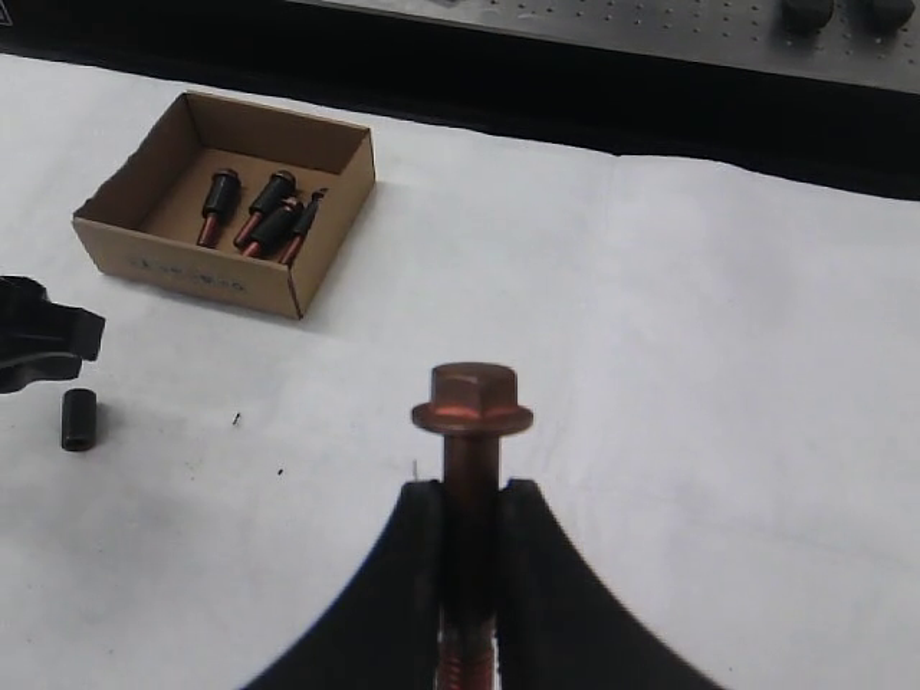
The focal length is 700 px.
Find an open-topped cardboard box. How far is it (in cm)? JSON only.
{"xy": [189, 265], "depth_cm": 45.1}
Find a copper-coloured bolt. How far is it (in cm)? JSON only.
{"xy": [473, 401], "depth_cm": 10.1}
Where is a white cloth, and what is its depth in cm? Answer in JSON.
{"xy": [690, 361], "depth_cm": 46.1}
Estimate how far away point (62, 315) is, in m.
0.31
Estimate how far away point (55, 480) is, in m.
0.40
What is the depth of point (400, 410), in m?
0.43
